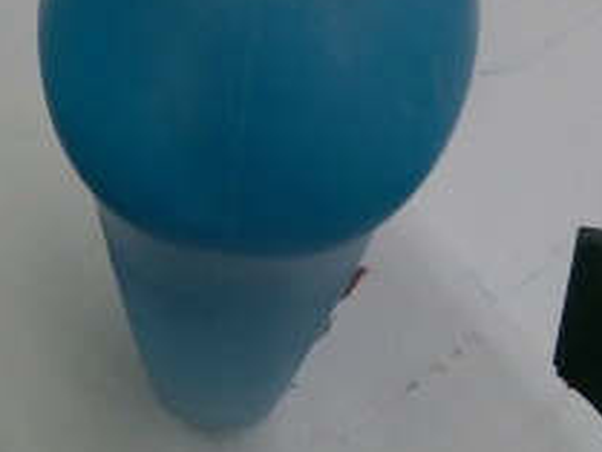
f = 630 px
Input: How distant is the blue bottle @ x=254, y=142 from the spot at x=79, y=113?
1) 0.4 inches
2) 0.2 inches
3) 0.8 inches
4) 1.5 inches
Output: 3)
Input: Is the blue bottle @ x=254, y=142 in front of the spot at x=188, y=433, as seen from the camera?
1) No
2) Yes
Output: 2)
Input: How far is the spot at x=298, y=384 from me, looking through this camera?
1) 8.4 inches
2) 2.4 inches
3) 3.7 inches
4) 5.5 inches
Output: 1)
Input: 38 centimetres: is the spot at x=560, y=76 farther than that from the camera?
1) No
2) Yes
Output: 1)
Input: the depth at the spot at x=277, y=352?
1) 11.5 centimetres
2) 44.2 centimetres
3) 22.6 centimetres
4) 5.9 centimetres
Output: 1)
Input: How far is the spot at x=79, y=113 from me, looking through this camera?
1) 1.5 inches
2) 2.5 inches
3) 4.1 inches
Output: 2)
